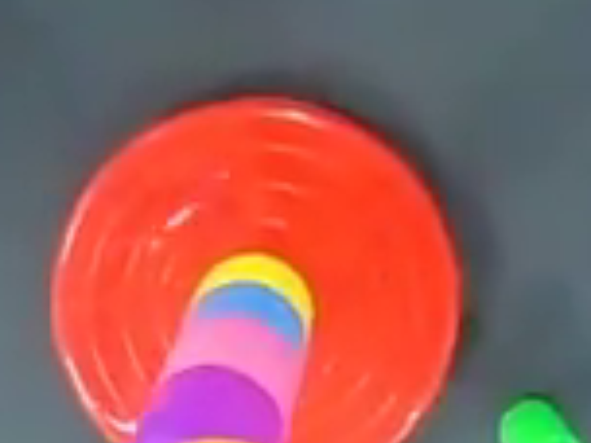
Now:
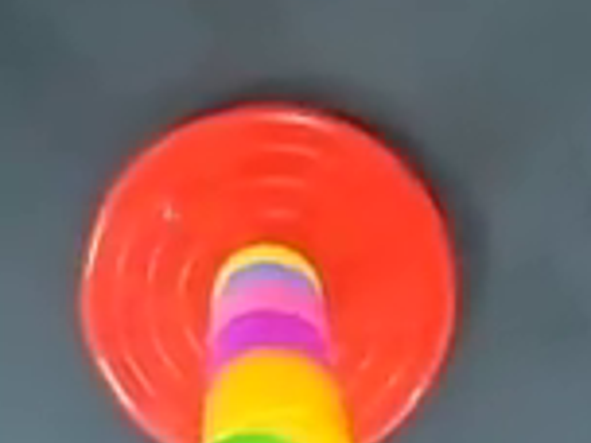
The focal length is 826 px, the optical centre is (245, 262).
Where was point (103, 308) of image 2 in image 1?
[74, 307]
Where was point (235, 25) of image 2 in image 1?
[233, 6]
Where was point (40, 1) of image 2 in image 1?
out of view
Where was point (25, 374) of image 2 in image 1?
out of view
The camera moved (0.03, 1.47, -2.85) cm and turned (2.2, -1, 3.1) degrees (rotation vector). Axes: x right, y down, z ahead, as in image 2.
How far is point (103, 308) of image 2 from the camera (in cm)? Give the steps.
Same point in image 1: (74, 307)
Lens distortion: small
With the camera's turn undone = (74, 307) rotated by (-2.2, 1, -3.1) degrees = (92, 347)
Disparity in y = 347 - 308 = 39 px
Pixels from centre = 347 - 262 = 85 px
Depth = (focal length · move down - pixels from centre · move ahead) / disparity = (826 · 1.47 - 85 · (-2.85)) / 39 = (1214.22 - (-242.25)) / 39 = 1456.47 / 39 = 37.3 cm
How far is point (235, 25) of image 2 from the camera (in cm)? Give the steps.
Same point in image 1: (233, 6)
Lens distortion: too large to triangulate
Depth by eye ≈ 36.7 cm
